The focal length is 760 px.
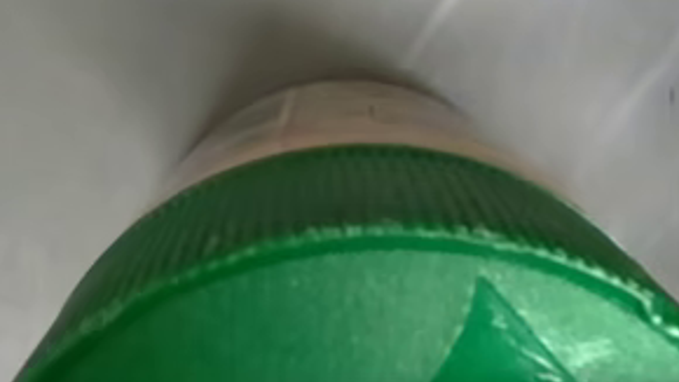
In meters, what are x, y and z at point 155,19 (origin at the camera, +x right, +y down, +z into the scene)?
(-0.031, -0.028, 0.127)

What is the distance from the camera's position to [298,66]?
5.17 inches

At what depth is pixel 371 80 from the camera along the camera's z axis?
130mm

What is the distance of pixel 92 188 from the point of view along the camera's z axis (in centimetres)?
13.2

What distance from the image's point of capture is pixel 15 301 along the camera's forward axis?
136 millimetres

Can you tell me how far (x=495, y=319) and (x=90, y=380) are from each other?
30mm

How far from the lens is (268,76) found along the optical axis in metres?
0.131

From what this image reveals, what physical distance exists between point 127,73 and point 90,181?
20 millimetres

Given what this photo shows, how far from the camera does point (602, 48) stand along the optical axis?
0.133m

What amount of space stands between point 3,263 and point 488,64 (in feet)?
0.303

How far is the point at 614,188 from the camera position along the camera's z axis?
140 millimetres

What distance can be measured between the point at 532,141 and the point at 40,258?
0.090m

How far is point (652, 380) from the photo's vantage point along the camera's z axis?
0.057 m

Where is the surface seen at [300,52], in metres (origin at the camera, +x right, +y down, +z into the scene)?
(-0.007, -0.024, 0.130)

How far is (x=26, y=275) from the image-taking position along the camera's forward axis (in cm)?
13.5

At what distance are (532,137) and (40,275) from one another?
0.091 m

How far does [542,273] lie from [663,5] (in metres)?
0.094

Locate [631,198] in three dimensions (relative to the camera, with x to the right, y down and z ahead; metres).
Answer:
(0.054, 0.001, 0.141)
